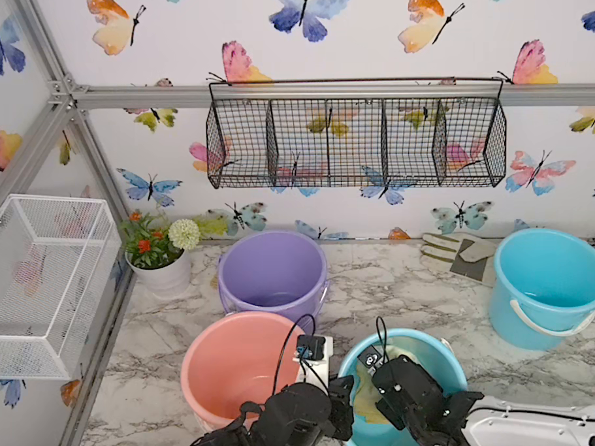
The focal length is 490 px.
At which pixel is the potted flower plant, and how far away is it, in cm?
(156, 253), 102.0 cm
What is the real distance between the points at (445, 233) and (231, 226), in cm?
54.2
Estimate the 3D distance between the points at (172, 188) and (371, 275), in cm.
51.1
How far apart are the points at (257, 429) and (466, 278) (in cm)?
73.1
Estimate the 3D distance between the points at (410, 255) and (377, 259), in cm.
8.5
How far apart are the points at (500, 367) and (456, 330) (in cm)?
12.2
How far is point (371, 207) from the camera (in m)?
1.19
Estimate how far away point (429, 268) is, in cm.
118.1
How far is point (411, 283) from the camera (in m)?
1.16
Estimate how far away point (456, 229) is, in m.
1.26
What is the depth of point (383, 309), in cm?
110.9
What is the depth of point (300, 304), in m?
0.90
